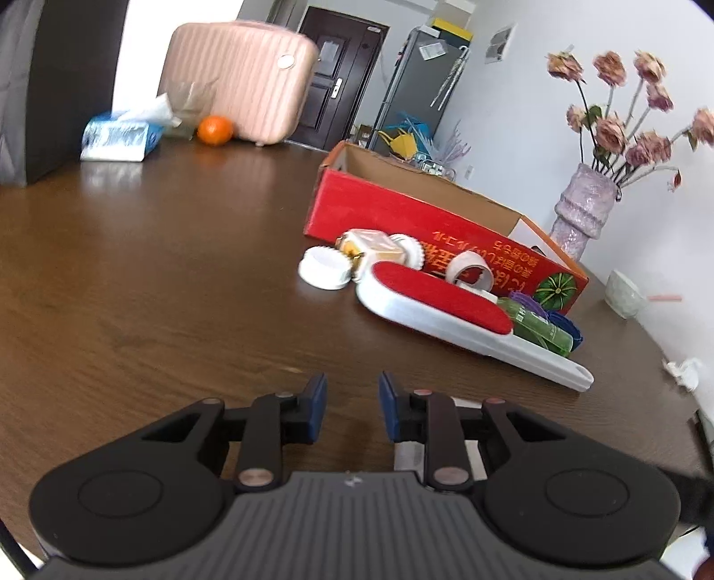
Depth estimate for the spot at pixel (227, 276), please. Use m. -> Roughly 0.222 m from the viewpoint.
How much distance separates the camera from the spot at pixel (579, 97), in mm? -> About 938 mm from the camera.
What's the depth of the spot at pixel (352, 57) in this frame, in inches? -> It's roughly 146.0 in from the lens.
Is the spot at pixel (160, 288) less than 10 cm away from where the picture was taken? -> No.
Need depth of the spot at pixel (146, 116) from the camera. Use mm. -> The camera is 329 mm from the spot at pixel (146, 116).
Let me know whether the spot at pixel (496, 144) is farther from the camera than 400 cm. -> No.
